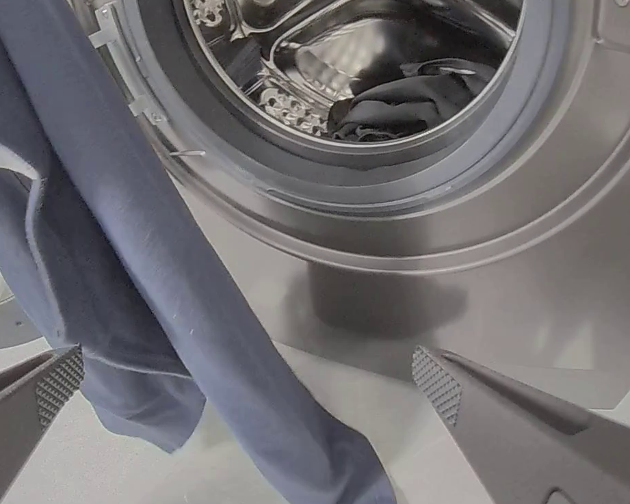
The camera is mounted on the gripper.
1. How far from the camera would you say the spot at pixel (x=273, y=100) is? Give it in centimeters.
54.6 centimeters.
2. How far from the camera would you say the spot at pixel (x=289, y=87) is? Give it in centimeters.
55.8 centimeters.
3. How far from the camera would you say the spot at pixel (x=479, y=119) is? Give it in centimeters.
22.8 centimeters.
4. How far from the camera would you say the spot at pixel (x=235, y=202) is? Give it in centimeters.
36.6 centimeters.
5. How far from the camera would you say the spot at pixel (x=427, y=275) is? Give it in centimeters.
31.4 centimeters.
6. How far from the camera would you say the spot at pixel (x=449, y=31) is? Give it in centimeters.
40.6 centimeters.
